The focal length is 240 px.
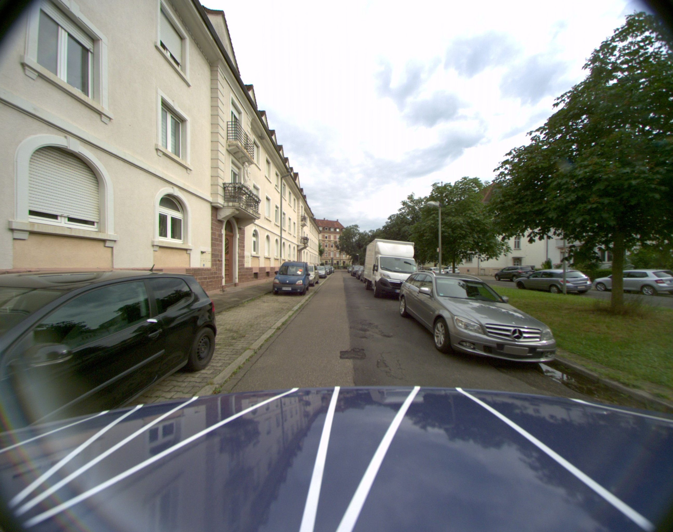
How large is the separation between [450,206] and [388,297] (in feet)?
29.8

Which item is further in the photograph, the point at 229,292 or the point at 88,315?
the point at 229,292

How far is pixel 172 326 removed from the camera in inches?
115

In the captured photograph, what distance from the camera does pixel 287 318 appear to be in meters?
7.64

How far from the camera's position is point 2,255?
4.02 metres

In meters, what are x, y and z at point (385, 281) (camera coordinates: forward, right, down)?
(10.57, 2.13, 0.60)

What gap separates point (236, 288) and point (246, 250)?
2.57 meters

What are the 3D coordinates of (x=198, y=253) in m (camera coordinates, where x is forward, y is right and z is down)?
(9.49, -5.60, -0.59)

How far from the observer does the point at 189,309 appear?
133 inches

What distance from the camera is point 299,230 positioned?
30763 mm

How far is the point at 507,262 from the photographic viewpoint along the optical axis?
3747cm

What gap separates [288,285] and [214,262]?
3.47m

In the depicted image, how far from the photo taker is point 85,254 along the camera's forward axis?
210 inches

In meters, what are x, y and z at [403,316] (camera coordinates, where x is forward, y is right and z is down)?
(7.02, 1.94, 1.40)

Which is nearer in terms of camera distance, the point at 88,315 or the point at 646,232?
the point at 88,315

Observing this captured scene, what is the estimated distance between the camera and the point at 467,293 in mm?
5404

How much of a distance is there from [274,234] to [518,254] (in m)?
38.0

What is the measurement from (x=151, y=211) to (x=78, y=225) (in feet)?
6.56

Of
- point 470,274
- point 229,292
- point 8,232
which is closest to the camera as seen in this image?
point 8,232

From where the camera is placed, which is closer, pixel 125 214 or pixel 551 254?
pixel 125 214

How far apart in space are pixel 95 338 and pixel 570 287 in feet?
62.7

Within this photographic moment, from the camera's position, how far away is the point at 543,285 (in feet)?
48.3

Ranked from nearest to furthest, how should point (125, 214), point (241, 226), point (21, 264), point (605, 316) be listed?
point (21, 264)
point (125, 214)
point (605, 316)
point (241, 226)
